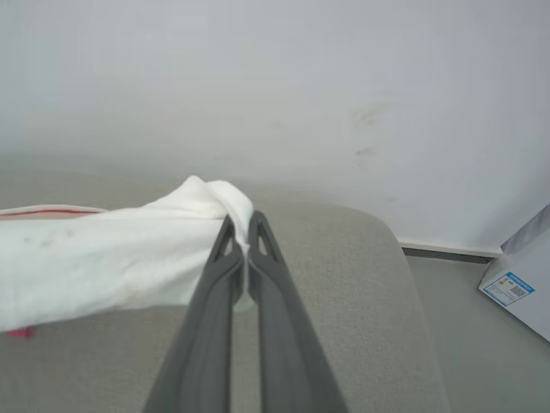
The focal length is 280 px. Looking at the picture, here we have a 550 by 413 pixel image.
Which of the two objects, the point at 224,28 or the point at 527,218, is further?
the point at 527,218

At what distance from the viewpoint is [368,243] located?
1.739 ft

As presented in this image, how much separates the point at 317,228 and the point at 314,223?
1.4 cm

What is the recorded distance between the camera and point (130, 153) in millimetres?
694

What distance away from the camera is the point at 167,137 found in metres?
0.66

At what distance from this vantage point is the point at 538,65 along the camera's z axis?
53.3 cm

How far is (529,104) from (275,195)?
1.876 feet

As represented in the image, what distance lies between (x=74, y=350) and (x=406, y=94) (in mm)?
701

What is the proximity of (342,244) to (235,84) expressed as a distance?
1.248 ft

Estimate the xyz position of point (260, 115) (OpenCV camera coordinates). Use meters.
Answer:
(-0.031, -0.203, 0.615)

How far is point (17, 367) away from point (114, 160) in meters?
0.55

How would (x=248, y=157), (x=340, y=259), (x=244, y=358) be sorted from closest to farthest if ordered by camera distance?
1. (x=244, y=358)
2. (x=340, y=259)
3. (x=248, y=157)

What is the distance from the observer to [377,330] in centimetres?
41.1

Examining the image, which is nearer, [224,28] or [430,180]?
[224,28]

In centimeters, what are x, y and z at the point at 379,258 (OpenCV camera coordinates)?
(18.1, 9.0, 50.9)

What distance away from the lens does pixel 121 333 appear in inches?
13.40

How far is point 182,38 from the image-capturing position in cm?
50.3

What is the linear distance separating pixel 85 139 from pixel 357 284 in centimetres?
71.6

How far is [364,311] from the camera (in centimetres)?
42.7

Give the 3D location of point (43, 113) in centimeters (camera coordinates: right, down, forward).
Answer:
(-56.8, -22.9, 61.4)

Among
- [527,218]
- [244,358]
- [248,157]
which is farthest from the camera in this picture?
[527,218]

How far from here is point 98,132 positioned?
649mm
